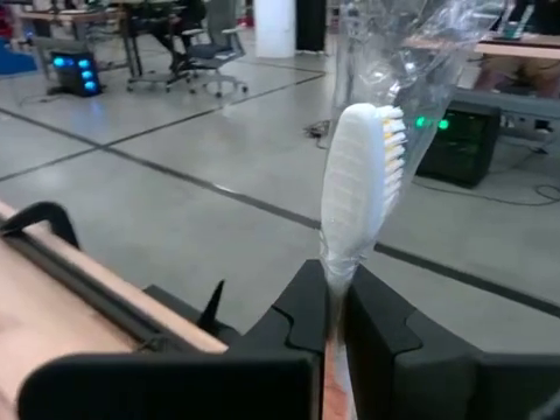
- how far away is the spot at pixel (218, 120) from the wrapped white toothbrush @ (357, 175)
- 371.9 cm
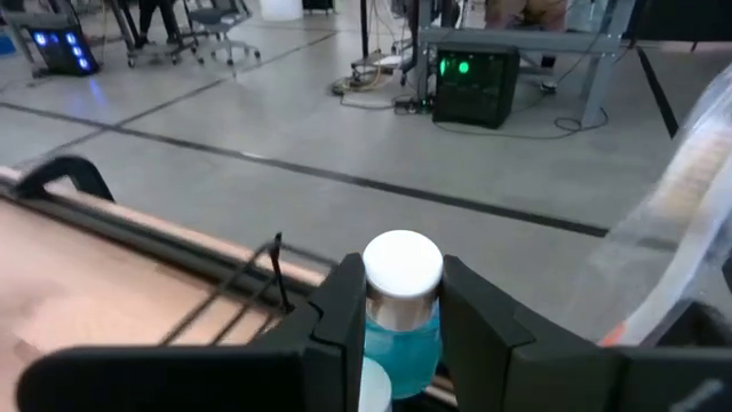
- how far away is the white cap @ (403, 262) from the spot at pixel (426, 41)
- 276.6 cm
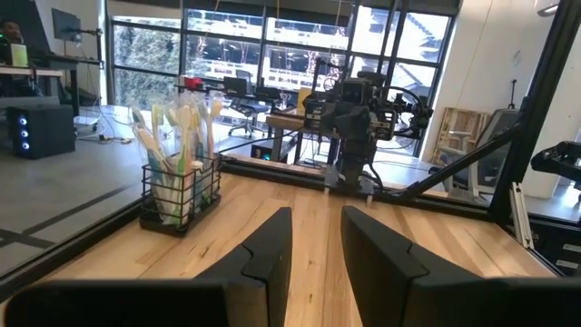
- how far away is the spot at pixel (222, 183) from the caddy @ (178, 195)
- 27.3 cm
